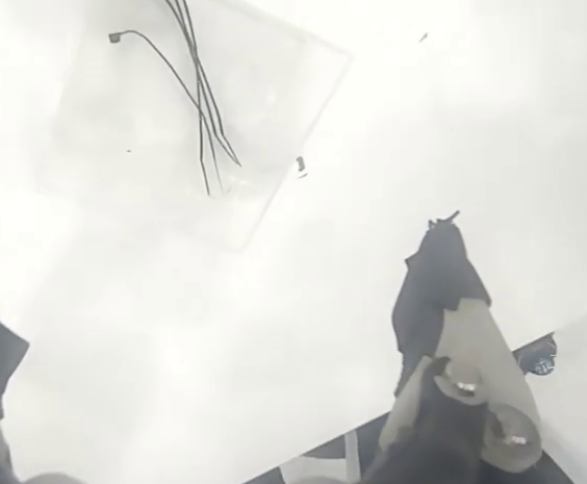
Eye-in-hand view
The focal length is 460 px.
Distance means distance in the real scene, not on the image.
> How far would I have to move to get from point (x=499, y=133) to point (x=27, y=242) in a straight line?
247 mm
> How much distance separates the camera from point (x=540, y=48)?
240 mm
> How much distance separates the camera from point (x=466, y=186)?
273 mm
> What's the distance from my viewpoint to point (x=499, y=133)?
260 mm
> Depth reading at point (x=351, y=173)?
248 mm
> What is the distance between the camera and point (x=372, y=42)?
215 mm
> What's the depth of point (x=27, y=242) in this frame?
216 mm
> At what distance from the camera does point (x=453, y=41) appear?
225 mm
